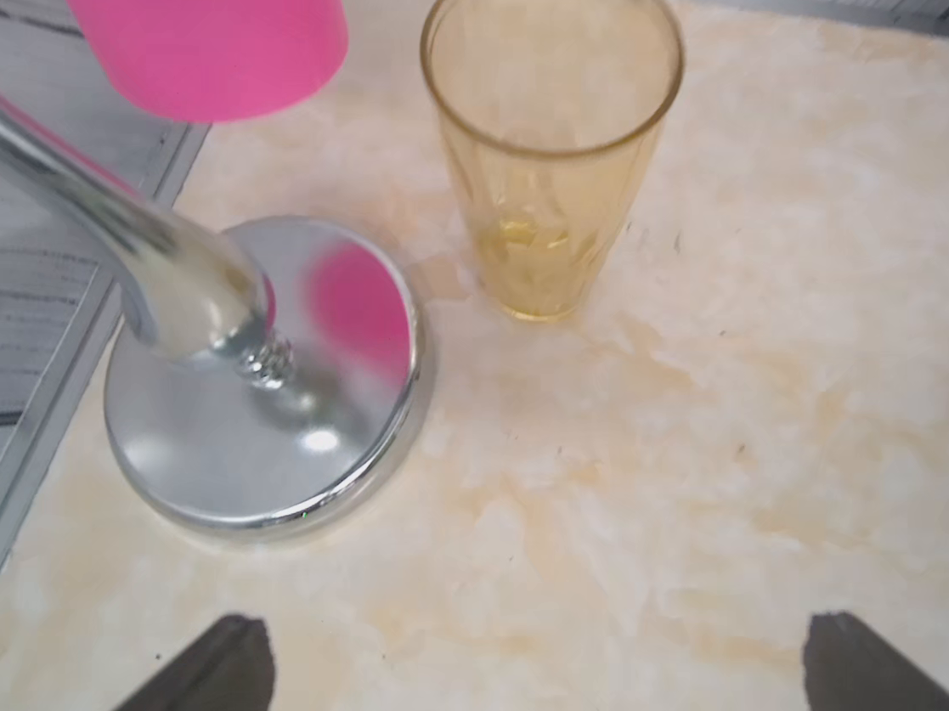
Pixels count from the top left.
Tell me the sideways offset of the shiny metal rack @ (258, 383) relative to the end effector.
Left: 0.10 m.
Where along the depth axis is the shiny metal rack @ (258, 383), counting from the camera?
0.23 m.
